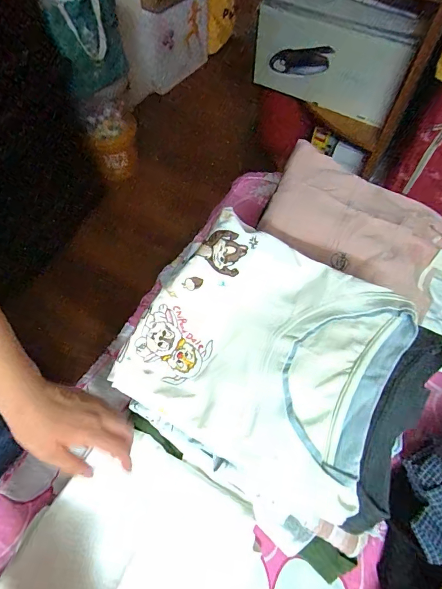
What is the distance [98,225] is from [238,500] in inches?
44.15

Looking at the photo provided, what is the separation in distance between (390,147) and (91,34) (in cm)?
88.0

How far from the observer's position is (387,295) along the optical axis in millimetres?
412

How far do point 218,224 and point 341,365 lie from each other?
7.61 inches

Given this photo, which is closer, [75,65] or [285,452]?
[285,452]

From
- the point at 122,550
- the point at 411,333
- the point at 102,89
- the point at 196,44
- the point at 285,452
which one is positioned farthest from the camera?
the point at 196,44

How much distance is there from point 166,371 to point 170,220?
1275mm

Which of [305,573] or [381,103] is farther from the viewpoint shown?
[381,103]

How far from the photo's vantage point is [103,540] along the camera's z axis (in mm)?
446

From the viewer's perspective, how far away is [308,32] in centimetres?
102.0

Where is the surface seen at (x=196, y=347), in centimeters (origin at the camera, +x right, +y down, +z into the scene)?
(-2.7, 5.8, 41.3)

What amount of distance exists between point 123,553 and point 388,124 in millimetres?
1150

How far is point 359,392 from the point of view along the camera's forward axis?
354mm

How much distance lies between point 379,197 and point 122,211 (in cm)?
108.3

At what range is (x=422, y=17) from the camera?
0.907 metres

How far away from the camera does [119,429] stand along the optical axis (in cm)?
44.0

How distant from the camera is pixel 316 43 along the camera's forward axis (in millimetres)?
1031

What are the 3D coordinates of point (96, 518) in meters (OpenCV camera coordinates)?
(-0.151, 0.271, 0.457)

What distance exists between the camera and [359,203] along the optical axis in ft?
2.008

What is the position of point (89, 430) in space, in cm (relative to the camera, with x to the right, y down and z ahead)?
(-14.5, 14.9, 41.6)

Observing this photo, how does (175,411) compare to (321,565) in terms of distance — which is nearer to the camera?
(175,411)

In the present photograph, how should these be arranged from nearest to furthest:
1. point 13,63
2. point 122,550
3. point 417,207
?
point 122,550, point 417,207, point 13,63

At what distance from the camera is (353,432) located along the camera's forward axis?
13.34 inches
